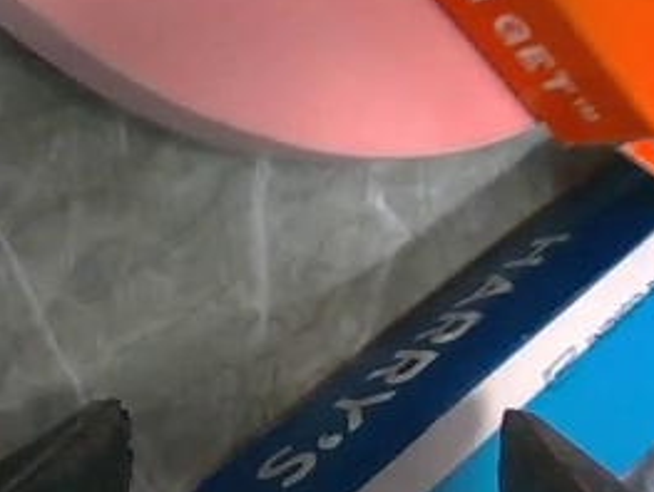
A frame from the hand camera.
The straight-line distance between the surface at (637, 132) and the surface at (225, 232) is 72 mm.
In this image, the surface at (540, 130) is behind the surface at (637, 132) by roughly 56 mm.
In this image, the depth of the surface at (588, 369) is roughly 173 mm.
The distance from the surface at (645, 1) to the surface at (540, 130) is 61 mm.
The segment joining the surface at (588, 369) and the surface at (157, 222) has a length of 80 mm.
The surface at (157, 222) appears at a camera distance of 169 mm.
